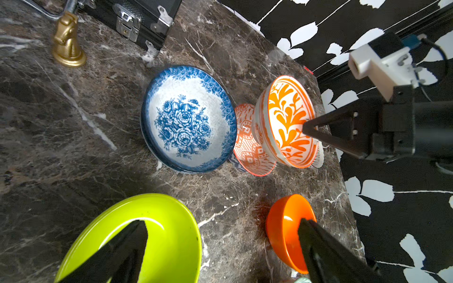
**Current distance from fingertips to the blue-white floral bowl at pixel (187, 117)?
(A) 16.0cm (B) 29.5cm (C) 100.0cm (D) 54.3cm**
A

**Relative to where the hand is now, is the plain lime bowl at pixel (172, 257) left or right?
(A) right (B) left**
B

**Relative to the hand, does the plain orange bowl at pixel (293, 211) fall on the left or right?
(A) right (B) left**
A

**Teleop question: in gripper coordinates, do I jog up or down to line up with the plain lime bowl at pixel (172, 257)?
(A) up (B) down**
B

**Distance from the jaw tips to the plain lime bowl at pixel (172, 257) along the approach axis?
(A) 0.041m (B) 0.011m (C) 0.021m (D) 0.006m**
A

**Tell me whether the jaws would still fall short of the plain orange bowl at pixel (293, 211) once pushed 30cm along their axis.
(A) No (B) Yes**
A

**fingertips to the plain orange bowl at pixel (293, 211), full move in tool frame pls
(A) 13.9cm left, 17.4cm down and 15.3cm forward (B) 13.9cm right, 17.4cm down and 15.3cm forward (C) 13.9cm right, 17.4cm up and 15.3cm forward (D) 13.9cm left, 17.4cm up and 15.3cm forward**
B

